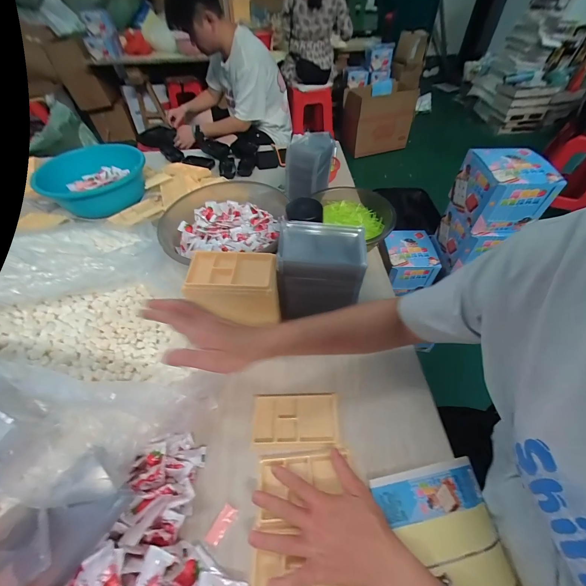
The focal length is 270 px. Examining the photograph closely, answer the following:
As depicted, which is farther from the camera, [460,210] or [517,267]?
[460,210]

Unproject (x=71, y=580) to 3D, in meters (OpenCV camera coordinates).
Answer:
(-0.232, 0.302, 0.292)

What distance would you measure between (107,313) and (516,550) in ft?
2.34

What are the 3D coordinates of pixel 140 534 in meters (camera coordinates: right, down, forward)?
(-0.171, 0.272, 0.312)

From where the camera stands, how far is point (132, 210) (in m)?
0.78

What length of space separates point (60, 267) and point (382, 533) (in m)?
0.57

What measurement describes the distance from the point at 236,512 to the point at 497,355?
1.210ft

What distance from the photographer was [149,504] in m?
0.34

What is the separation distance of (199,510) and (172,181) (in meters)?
0.82

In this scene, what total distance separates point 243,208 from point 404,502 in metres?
0.67

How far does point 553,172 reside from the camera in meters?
0.61

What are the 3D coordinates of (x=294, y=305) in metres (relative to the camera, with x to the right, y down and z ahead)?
(0.004, 0.024, 0.506)

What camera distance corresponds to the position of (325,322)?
1.187 feet

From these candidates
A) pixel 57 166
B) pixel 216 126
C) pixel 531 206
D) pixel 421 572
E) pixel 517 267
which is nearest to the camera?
pixel 517 267

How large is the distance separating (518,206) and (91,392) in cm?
88.2

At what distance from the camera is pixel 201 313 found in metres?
0.35

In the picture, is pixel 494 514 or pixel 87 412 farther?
pixel 494 514

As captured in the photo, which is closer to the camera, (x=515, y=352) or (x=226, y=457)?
(x=515, y=352)

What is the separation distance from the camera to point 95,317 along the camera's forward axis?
0.51 m

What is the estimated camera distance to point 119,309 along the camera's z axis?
1.736 ft

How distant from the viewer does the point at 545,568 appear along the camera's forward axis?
29.2cm

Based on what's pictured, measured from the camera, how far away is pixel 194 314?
349mm

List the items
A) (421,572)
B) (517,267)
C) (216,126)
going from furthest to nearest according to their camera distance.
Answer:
1. (216,126)
2. (421,572)
3. (517,267)
